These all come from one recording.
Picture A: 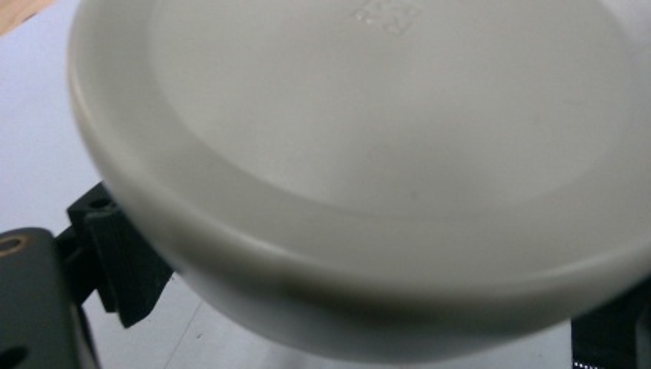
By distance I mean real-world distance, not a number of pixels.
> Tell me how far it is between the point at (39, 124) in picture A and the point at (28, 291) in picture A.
A straight line from the point at (39, 124) in picture A to the point at (28, 291) in picture A would be 10.4 inches long.
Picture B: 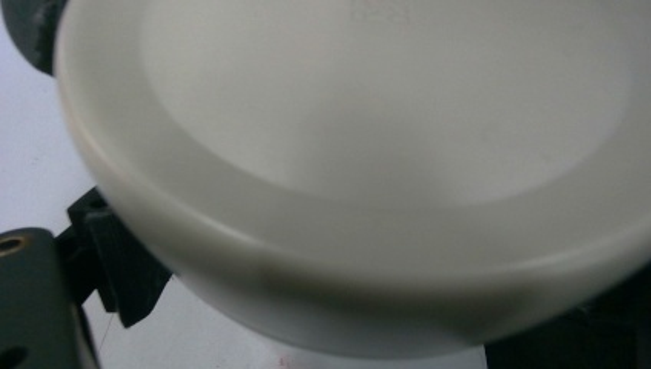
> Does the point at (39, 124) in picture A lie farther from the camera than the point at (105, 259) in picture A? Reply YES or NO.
YES.
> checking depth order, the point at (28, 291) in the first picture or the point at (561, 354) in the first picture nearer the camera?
The nearer to the camera, of the point at (28, 291) in the first picture and the point at (561, 354) in the first picture, is the point at (28, 291) in the first picture.
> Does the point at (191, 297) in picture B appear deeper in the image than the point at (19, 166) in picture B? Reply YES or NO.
NO.
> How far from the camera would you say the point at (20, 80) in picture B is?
In camera coordinates, the point at (20, 80) in picture B has a depth of 10.1 inches.
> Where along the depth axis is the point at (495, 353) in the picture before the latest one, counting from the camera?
Judging by eye, the point at (495, 353) in the picture before the latest one is 7.1 inches from the camera.
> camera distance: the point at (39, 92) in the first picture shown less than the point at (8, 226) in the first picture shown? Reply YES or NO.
NO.
